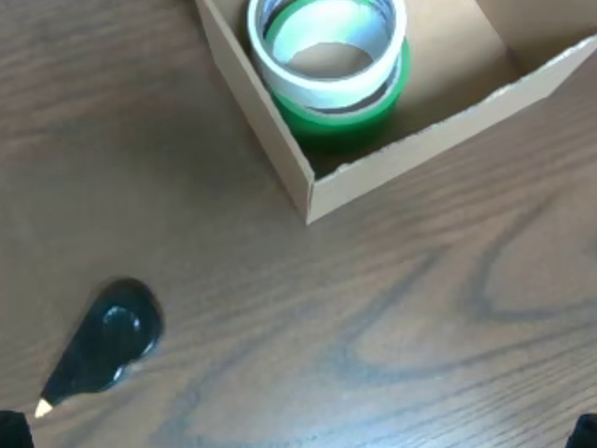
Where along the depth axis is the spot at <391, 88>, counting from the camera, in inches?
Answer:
13.2 inches.
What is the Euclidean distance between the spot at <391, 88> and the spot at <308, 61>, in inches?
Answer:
3.5 inches.
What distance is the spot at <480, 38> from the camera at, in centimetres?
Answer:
40.9 centimetres.
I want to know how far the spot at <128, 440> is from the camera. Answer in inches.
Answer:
13.8 inches.
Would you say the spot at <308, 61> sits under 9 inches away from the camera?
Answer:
No.
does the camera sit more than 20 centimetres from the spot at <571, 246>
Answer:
Yes.
